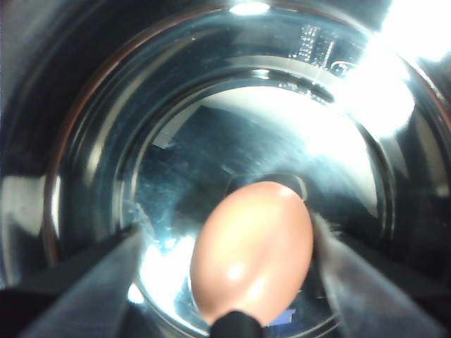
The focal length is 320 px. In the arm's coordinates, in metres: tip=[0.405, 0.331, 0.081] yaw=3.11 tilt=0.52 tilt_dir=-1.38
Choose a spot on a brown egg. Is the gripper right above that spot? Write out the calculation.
Brown egg: at (254, 246)
Where the gripper would land: (230, 229)
Error right in the picture ≈ 0.011 m
Error up in the picture ≈ -0.003 m
Picture right, in the arm's axes = (cos(yaw), sin(yaw)) = (cos(3.11), sin(3.11)) = (-1.000, 0.032)
Picture up, in the arm's axes = (-sin(yaw), cos(yaw)) = (-0.032, -1.000)
Move = error right × picture right + error up × picture up = 0.011 × (-1.000, 0.032) + (-0.003) × (-0.032, -1.000) = (-0.011, 0.003) m
Goal = tip + move = (0.405, 0.331) + (-0.011, 0.003) = (0.394, 0.334) m
Distance to move = √((-0.011)² + 0.003²) = 0.011 m
Lined up (within 0.02 m)? 0.011 < 0.02, so yes
